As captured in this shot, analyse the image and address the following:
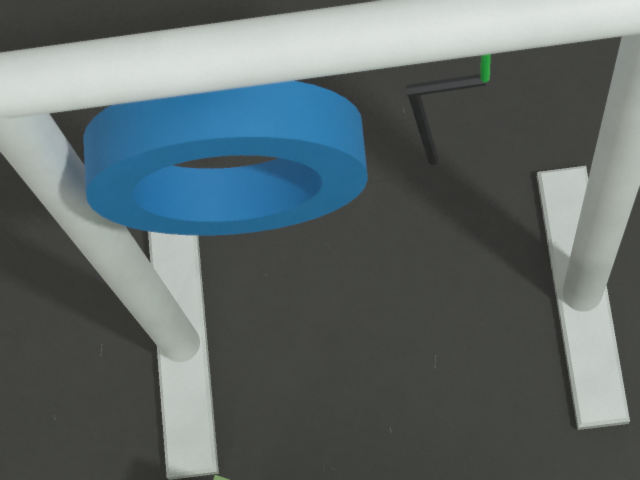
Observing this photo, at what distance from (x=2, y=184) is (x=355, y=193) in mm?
414

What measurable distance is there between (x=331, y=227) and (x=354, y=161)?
0.359 m

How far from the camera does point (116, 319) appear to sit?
3.100ft

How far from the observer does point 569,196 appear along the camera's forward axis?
3.053 feet

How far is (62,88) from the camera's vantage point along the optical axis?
540mm

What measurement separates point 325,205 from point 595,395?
318 mm

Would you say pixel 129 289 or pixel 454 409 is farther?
pixel 454 409

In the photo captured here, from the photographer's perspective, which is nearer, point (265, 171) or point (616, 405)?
point (265, 171)

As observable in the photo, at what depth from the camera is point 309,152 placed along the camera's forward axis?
578mm

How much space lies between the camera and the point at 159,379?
0.920m

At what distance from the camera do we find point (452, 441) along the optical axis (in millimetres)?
904

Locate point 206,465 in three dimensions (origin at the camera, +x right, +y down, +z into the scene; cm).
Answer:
(-6.7, 13.3, 90.0)

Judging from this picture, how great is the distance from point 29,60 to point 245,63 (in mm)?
77

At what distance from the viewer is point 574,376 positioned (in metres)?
0.897

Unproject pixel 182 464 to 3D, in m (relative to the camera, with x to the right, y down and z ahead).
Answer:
(-0.081, 0.133, 0.902)

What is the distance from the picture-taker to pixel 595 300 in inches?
35.00

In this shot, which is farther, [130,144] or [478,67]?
[478,67]
